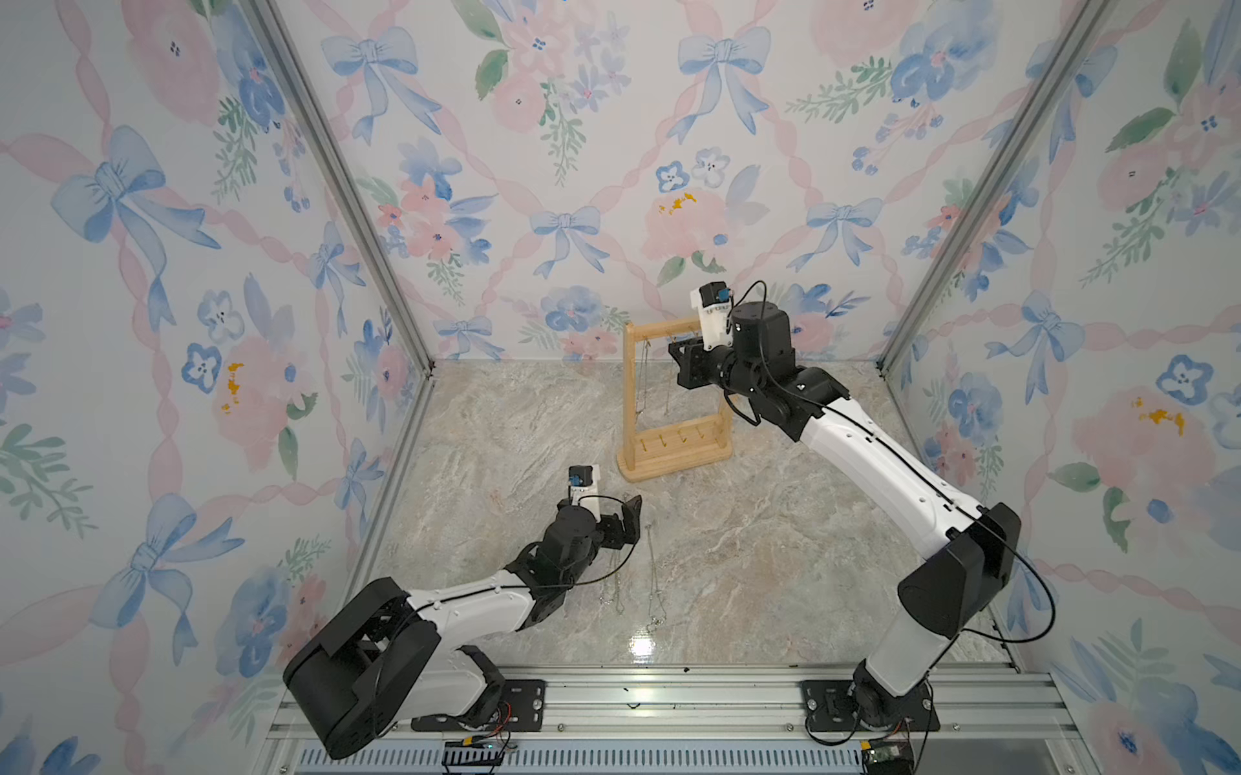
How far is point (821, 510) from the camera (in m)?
0.975
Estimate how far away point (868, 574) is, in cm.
89.4
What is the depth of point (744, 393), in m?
0.642
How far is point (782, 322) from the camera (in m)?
0.574
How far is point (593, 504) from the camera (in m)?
0.759
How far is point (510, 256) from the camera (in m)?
1.037
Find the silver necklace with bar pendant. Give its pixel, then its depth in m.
(646, 422), 1.114 m
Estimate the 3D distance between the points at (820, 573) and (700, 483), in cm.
28.1
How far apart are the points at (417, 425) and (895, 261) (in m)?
1.138
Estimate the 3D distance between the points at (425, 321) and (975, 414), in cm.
122.4
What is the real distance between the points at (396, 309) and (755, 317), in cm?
86.4
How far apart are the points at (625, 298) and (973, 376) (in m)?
0.739
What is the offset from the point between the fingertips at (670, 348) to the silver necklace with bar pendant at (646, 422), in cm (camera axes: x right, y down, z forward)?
-2.6, 12.7, 33.2
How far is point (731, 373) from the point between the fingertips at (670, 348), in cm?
16.0
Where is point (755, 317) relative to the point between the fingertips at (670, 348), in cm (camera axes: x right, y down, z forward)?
8.4, -1.0, -20.2
